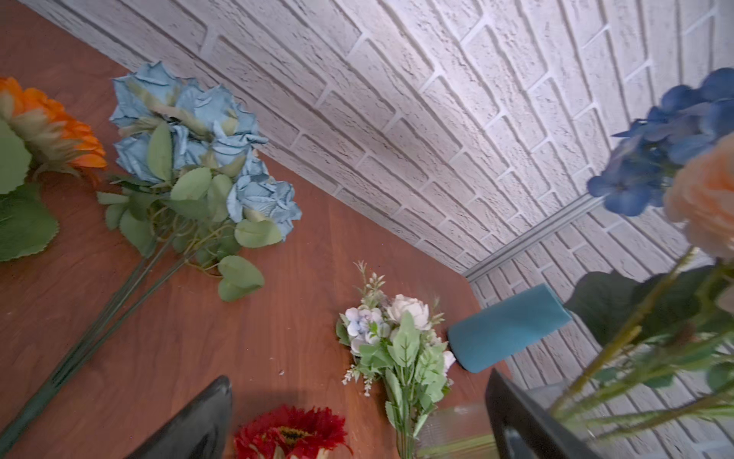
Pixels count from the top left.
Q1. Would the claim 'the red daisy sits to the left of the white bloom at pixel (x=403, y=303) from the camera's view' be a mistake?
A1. no

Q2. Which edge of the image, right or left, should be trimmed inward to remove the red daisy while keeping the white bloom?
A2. left

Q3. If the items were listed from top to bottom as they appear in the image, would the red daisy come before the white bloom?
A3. no

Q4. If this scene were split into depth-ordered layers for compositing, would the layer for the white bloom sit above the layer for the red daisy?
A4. no

